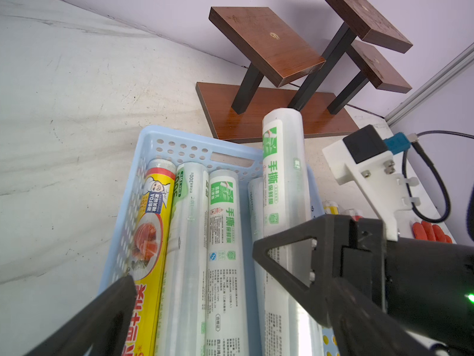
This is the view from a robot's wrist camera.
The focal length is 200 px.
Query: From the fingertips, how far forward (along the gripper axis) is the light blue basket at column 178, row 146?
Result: 192 millimeters
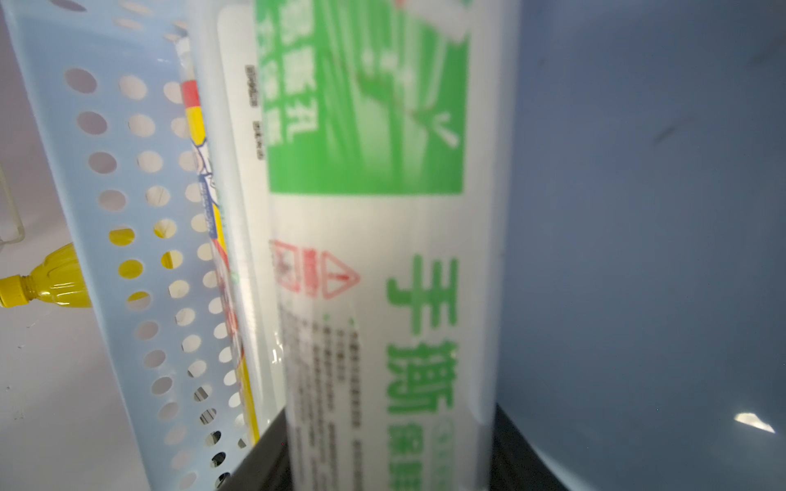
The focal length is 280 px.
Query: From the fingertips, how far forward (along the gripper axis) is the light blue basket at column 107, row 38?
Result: 79 millimeters
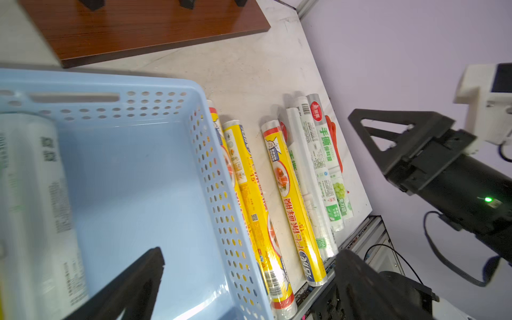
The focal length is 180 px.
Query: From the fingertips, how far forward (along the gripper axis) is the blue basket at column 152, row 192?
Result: 139 millimeters
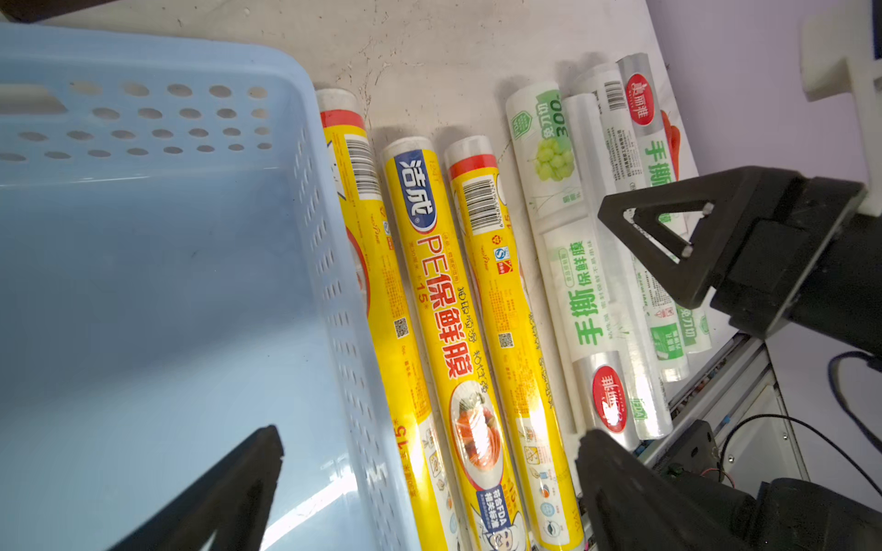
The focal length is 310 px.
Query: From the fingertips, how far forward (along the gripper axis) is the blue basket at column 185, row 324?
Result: 84 millimeters
